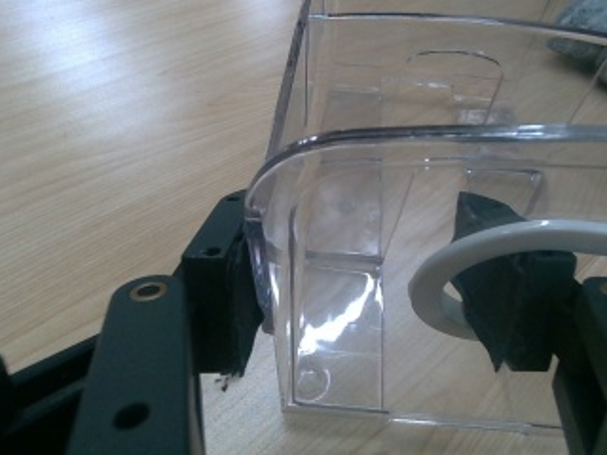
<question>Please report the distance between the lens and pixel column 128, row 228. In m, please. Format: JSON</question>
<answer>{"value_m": 0.227}</answer>
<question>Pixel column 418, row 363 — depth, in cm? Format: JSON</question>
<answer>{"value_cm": 18.1}</answer>
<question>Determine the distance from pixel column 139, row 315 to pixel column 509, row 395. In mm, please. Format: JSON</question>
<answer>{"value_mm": 165}</answer>
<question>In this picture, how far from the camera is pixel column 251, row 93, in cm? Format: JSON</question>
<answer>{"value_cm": 30.7}</answer>
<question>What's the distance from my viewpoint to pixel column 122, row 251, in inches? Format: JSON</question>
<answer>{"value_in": 8.6}</answer>
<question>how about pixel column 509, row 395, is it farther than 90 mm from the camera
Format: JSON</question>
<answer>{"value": true}</answer>
